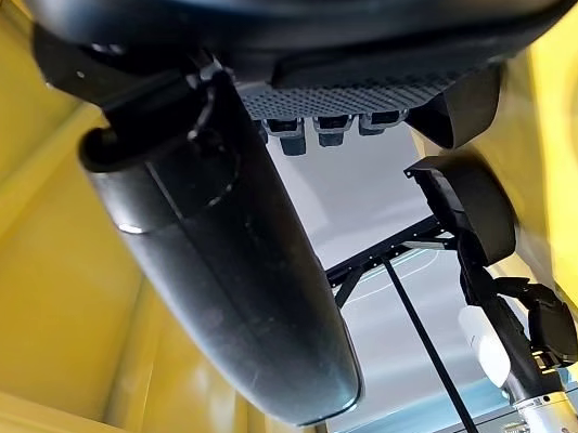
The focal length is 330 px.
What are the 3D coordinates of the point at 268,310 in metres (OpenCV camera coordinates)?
(-0.004, 0.020, 0.069)

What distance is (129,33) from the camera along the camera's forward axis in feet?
0.17

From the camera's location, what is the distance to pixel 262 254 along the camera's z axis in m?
0.06

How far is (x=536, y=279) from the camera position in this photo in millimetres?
400

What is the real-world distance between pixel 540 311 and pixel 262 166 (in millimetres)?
418

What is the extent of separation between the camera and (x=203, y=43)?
52 millimetres

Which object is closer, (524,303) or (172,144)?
(172,144)

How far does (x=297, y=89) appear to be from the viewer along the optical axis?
0.06 metres

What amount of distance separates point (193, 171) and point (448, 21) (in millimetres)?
44

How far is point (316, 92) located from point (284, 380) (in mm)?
67

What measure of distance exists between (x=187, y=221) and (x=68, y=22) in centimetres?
3.3

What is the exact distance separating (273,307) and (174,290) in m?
0.02

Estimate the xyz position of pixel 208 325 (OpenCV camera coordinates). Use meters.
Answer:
(-0.017, 0.023, 0.070)

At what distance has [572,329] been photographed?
0.34 meters

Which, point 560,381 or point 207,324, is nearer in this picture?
point 207,324

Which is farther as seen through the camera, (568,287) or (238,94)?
(568,287)

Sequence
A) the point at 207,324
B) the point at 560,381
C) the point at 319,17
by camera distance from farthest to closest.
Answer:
the point at 560,381
the point at 207,324
the point at 319,17

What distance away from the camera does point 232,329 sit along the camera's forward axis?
0.07 m

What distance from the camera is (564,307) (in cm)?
35.2

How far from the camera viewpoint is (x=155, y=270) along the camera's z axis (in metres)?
0.07

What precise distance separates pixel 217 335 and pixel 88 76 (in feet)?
0.17

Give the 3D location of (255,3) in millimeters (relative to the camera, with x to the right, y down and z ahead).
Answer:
(-4, -29, 46)

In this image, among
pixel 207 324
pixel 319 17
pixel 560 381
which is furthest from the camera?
pixel 560 381
